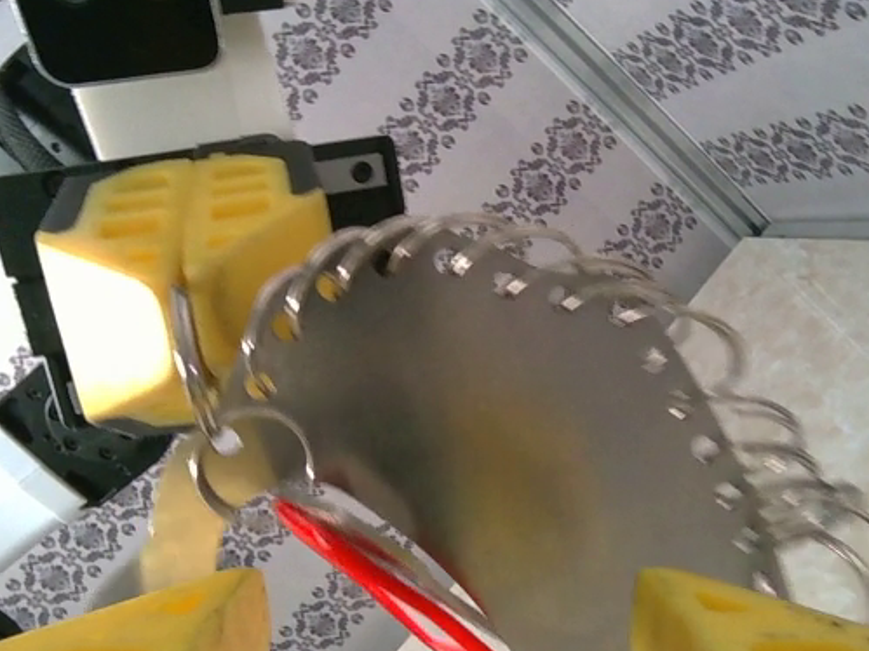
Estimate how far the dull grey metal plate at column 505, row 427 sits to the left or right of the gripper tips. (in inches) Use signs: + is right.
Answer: 0.4
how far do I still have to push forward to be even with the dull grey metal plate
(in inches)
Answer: 1.0
